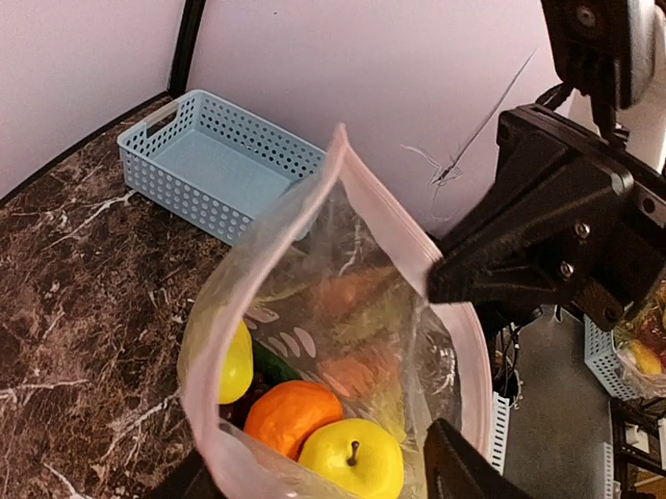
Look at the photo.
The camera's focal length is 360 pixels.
**Question:** Q: distance between point x=152, y=346 and point x=600, y=172 (millimetres)?
**Answer:** approx. 417 millimetres

**Question:** Need depth of point x=418, y=158 from the camera. [millimetres]
**Answer:** approx. 659 millimetres

**Question:** Using depth, how far is point x=549, y=419 from point x=84, y=24 (millimetres)?
**Answer:** approx. 1007 millimetres

**Question:** How much distance separates the camera from point x=259, y=30 (millimetres)?
**Answer:** approx. 583 millimetres

**Question:** How far does point x=84, y=24 lie from the point of view of this shot (millimetres)?
**Answer:** approx. 369 millimetres

**Question:** How far back from the lens is point x=549, y=419 (millimetres)?
**Answer:** approx. 509 millimetres

**Question:** is point x=70, y=304 behind point x=600, y=172 depth-wise
**Answer:** yes

**Question:** I want to know how far point x=152, y=346 is from the camera. [millimetres]
**Answer:** approx. 363 millimetres

